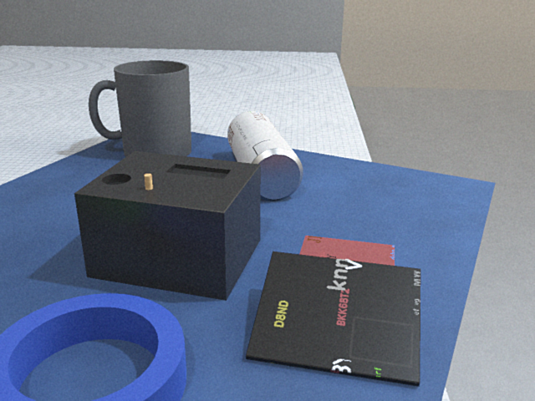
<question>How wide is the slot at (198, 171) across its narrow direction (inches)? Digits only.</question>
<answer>0.7</answer>
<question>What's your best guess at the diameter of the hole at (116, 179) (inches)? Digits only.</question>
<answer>0.8</answer>
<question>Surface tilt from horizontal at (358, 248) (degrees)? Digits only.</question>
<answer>0</answer>
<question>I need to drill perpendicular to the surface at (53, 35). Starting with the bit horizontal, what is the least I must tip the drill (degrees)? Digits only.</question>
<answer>0</answer>
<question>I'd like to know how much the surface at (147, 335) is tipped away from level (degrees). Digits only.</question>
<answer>90</answer>
